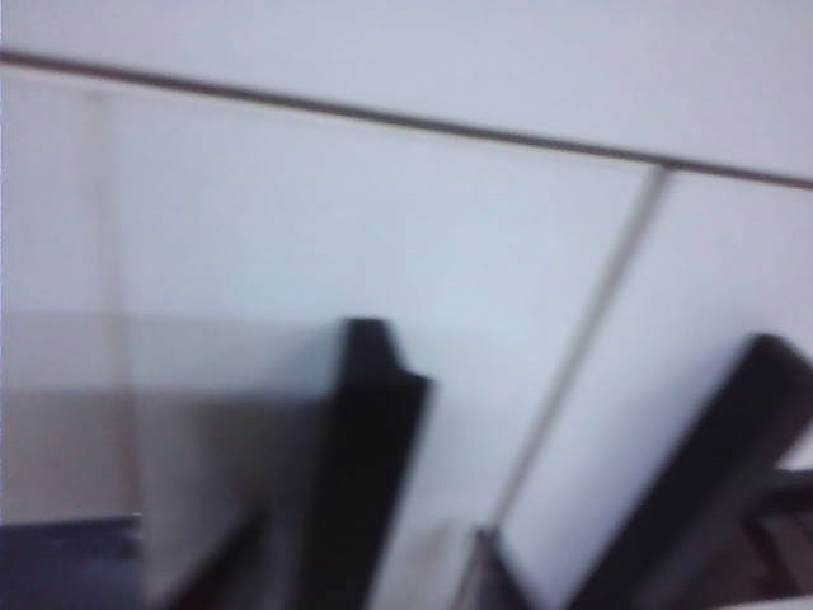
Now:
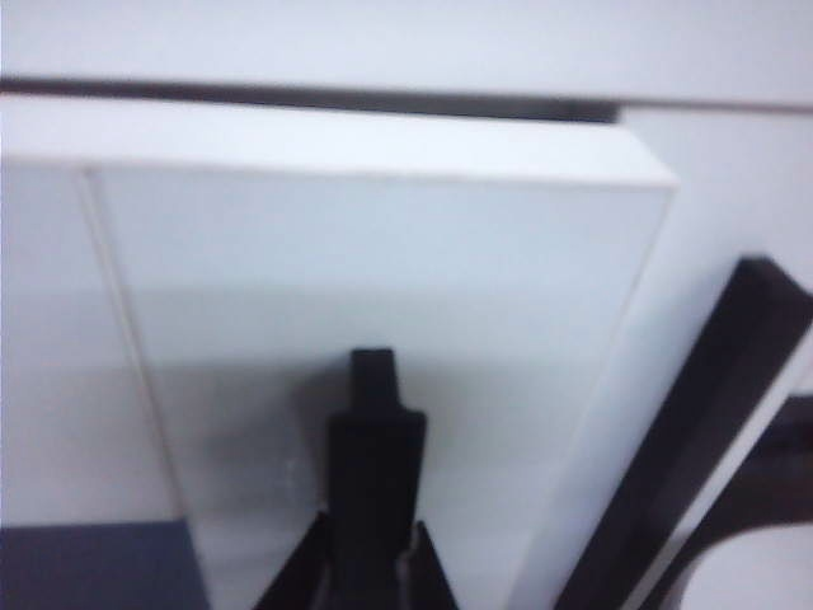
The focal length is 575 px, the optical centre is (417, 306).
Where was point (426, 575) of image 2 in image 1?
on the gripper
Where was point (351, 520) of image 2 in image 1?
moved
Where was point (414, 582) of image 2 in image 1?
on the gripper
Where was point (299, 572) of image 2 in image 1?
on the gripper
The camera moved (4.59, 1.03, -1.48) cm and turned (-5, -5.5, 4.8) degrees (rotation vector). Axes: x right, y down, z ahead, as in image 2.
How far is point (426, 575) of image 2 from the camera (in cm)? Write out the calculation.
In image 1: it moves with the camera, so can't triangulate
Estimated depth ≈ 7.8 cm
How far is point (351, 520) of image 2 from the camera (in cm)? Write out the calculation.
In image 1: it moved, so can't triangulate
Estimated depth ≈ 8.1 cm
